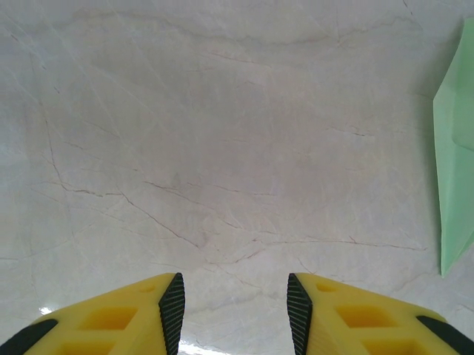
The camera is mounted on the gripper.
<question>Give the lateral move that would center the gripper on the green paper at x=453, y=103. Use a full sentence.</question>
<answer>The side offset from the fingertips to the green paper at x=453, y=103 works out to 0.178 metres to the right.</answer>
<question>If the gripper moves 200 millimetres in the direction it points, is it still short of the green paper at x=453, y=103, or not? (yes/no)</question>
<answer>no</answer>
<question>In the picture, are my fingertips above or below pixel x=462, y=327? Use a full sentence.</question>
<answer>In the picture, the fingertips are above pixel x=462, y=327.</answer>
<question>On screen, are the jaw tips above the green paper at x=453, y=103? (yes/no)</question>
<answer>No.</answer>
